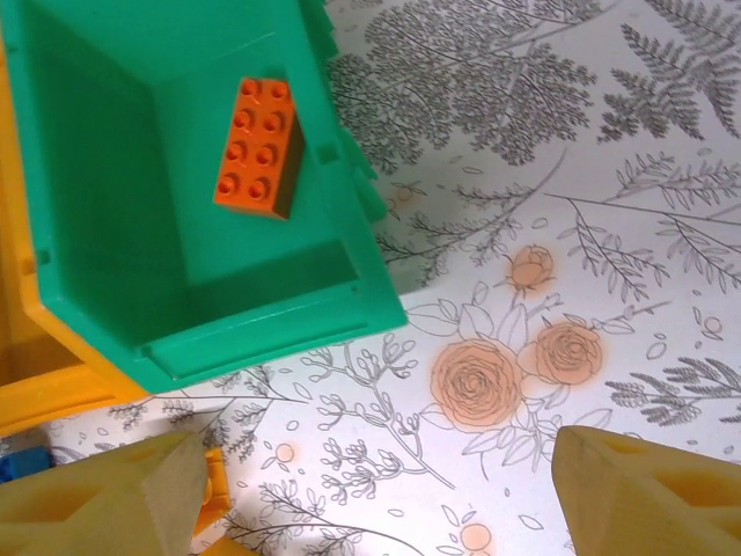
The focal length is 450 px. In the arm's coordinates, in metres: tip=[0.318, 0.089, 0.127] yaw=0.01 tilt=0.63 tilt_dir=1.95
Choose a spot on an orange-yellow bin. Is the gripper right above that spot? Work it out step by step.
Orange-yellow bin: at (48, 385)
Spot straight below the gripper: (442, 391)
Offset right in the picture ≈ -0.170 m
Offset up in the picture ≈ 0.007 m
Picture right, in the arm's axes = (cos(yaw), sin(yaw)) = (cos(0.01), sin(0.01)) = (1.000, 0.010)
Picture up, in the arm's axes = (-sin(yaw), cos(yaw)) = (-0.010, 1.000)
Move = offset right * picture right + offset up * picture up = -0.170 * (1.000, 0.010) + 0.007 * (-0.010, 1.000) = (-0.170, 0.005) m
New position = tip + move = (0.318, 0.089) + (-0.170, 0.005) = (0.148, 0.094) m
Distance to move = sqrt((-0.170)^2 + 0.005^2) = 0.170 m
Lined up (within 0.02 m)? 0.170 >= 0.02, so no
